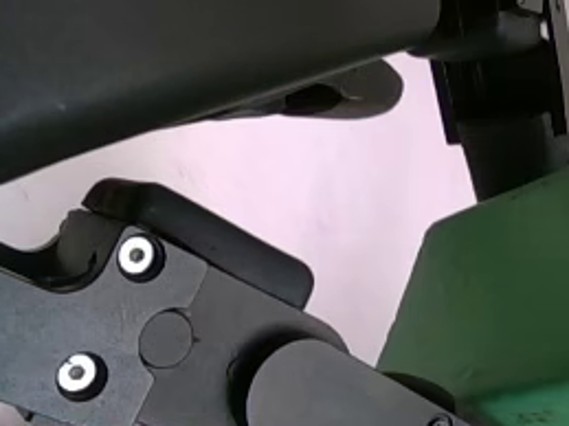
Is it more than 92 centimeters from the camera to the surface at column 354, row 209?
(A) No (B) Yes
(A) No

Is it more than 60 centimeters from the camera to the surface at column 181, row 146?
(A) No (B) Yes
(A) No

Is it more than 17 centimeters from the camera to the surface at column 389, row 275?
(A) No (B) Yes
(B) Yes

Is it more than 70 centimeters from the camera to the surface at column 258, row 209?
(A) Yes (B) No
(B) No

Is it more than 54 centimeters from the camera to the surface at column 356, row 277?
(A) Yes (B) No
(B) No

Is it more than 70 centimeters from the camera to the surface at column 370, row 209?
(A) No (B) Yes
(A) No

